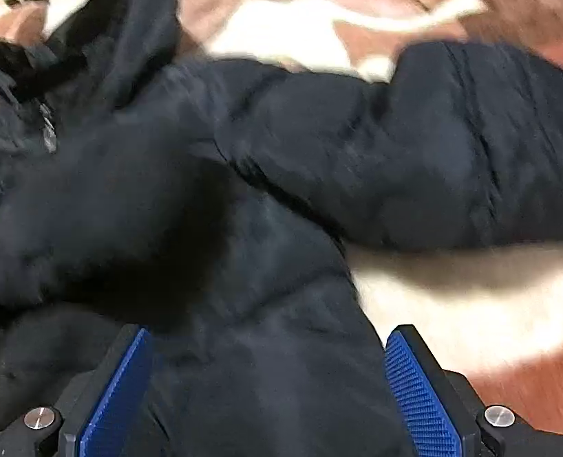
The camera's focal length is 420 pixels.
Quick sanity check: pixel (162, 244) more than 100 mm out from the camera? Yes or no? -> yes
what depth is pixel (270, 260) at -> Depth: 240 mm.
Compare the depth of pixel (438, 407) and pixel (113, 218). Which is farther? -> pixel (113, 218)
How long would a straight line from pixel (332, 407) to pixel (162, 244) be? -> It's about 137 mm.
